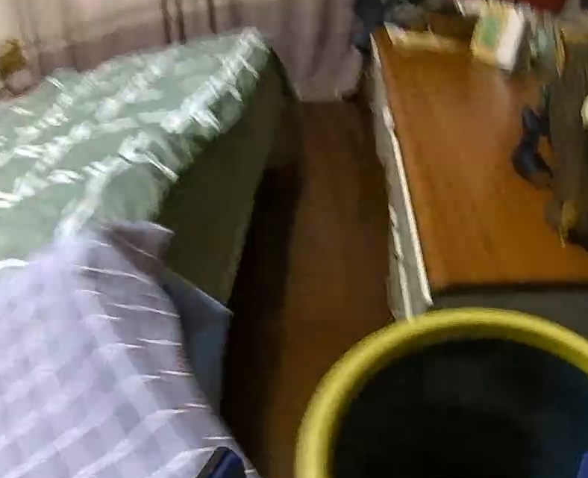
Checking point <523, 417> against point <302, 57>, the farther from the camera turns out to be point <302, 57>.
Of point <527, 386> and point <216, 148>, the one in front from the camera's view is point <527, 386>.
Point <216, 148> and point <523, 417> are 101.3 centimetres apart.
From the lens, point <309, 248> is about 163.9 centimetres away.
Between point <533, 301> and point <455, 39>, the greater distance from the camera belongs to point <455, 39>.
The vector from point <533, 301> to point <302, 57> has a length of 247.7 centimetres.
